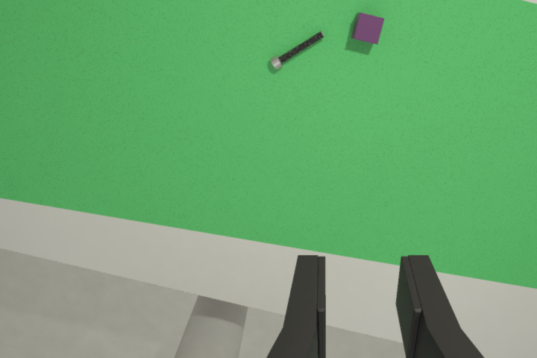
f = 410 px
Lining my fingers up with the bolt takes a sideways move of 1.5 inches to the left.
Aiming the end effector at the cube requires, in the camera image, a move up.
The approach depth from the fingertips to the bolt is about 11.4 inches.
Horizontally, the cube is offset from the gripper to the right.
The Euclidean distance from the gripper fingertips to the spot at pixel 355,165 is 12.1 inches.
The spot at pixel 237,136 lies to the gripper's left.
